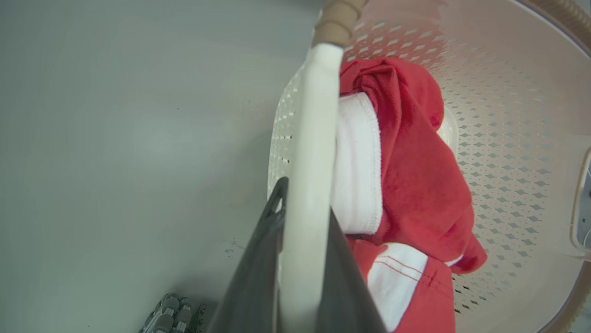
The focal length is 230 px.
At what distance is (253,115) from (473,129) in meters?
0.31

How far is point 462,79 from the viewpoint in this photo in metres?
0.21

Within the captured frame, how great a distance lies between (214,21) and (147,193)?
291 mm

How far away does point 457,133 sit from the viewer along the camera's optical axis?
268mm

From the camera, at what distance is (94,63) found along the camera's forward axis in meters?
0.30

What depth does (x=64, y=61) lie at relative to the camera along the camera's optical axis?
281 mm

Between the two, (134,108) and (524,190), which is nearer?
(524,190)

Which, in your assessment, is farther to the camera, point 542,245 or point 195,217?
point 195,217

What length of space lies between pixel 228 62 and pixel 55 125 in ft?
0.84

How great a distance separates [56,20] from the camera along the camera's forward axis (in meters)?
0.27

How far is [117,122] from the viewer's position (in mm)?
320

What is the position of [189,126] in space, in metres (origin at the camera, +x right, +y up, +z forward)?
(-0.169, 0.081, 0.356)

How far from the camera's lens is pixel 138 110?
32.8cm

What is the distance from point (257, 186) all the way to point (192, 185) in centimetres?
10.9

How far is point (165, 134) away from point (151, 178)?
0.07m

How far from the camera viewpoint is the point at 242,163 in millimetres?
392

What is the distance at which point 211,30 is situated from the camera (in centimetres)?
34.6

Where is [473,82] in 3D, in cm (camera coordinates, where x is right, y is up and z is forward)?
(17.2, 9.1, 21.2)

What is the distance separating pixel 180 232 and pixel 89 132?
0.20 meters

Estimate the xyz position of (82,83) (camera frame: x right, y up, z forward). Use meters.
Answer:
(-0.294, 0.128, 0.294)

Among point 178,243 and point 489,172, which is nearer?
point 489,172
